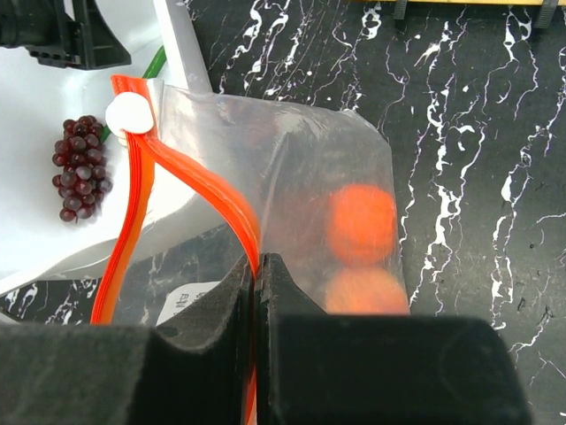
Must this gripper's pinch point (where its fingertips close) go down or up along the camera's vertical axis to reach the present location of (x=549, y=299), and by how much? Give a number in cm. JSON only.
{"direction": "down", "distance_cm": 6.2}

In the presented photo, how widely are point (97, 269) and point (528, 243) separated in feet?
1.553

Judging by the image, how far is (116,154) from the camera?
22.65 inches

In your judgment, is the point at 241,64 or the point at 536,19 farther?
the point at 241,64

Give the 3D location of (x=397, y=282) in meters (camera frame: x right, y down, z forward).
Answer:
(0.113, 0.070, 0.380)

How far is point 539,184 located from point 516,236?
0.057 meters

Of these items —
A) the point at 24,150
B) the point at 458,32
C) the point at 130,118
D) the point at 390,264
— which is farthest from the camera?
the point at 24,150

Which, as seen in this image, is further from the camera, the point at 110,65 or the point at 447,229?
the point at 110,65

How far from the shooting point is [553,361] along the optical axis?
0.342 m

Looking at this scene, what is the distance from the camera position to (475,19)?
438 mm

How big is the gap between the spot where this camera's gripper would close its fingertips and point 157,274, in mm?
389

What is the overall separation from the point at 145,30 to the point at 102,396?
0.687 meters

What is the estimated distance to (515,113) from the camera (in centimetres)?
40.0

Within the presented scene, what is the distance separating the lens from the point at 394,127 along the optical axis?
441mm

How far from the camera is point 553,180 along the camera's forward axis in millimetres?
374

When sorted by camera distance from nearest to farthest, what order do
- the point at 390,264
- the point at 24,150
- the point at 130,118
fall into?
the point at 130,118 → the point at 390,264 → the point at 24,150

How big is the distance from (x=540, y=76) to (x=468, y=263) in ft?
0.689

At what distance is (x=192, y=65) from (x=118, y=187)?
0.692 feet

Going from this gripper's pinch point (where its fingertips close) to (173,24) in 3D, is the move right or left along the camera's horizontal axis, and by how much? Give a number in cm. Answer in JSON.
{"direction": "left", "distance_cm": 10.9}

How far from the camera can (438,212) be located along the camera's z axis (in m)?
0.404

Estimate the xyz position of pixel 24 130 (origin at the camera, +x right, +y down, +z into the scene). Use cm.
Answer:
(-37.7, -11.9, 54.9)

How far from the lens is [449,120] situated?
0.422m

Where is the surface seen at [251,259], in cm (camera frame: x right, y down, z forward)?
(-1.0, 1.5, 12.4)

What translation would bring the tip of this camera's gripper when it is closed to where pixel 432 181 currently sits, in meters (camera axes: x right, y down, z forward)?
(0.171, -0.051, 0.264)

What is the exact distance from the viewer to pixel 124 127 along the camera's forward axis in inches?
5.31

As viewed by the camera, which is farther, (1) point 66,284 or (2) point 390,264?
(1) point 66,284

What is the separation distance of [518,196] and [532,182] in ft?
0.061
